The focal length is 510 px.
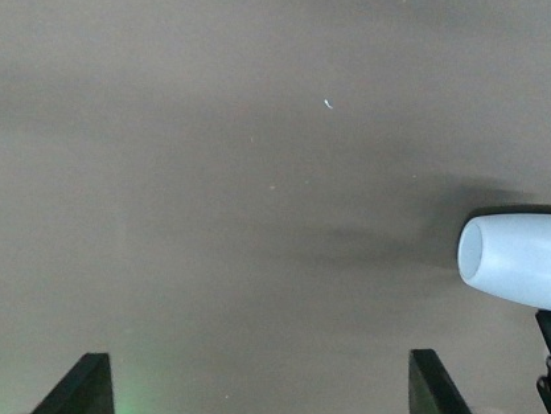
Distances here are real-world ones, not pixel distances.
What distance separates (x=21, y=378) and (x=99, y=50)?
358 mm

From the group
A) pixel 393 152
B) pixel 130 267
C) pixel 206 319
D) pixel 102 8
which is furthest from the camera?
pixel 206 319

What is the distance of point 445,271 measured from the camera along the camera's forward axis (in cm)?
44.2

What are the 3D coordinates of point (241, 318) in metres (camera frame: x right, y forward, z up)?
(-0.031, 0.468, -0.100)

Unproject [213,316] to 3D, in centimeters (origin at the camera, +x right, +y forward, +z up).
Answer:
(-5.5, 46.5, -9.8)

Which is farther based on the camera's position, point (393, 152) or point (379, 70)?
point (393, 152)

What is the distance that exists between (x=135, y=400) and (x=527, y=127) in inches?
17.83

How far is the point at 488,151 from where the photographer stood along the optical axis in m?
0.37

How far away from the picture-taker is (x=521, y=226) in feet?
1.22

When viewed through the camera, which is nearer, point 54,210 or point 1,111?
point 1,111

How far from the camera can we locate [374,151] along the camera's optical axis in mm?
366

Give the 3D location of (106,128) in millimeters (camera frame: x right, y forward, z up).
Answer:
(-114, 348, 53)

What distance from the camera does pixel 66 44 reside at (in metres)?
0.31

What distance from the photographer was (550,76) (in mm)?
333

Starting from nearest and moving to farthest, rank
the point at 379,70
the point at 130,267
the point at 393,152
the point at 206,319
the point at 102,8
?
the point at 102,8 < the point at 379,70 < the point at 393,152 < the point at 130,267 < the point at 206,319

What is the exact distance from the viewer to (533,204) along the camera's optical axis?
0.40 metres

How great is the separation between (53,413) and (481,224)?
0.33 m

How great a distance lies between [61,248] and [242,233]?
0.472ft

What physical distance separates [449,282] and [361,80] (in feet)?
0.71

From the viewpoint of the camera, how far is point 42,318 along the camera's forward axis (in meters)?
0.46

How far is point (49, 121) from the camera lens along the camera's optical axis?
1.127 ft

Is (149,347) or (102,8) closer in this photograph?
(102,8)
